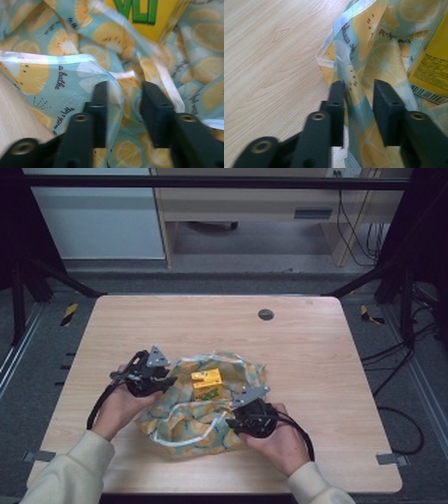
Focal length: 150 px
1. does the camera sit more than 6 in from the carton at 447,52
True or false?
False.
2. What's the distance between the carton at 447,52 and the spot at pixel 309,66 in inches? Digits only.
6.0
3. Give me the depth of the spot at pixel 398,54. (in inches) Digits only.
6.4
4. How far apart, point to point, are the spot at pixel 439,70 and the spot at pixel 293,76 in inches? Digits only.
6.3
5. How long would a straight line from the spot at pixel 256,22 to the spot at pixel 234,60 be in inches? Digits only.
2.9
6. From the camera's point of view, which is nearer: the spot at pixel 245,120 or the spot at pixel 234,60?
spot at pixel 245,120
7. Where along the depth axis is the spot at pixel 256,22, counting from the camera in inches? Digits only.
10.0
